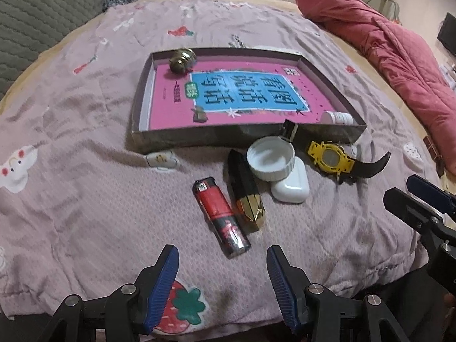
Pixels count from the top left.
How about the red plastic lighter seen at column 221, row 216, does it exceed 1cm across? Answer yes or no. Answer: Yes
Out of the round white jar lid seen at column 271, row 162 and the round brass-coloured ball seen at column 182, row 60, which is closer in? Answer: The round white jar lid
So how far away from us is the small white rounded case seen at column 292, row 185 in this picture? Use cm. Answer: 20.5cm
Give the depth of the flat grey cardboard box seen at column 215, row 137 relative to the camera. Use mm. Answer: 206mm
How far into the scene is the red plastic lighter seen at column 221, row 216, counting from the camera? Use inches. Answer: 7.2in
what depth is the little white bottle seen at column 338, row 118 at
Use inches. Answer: 9.0in
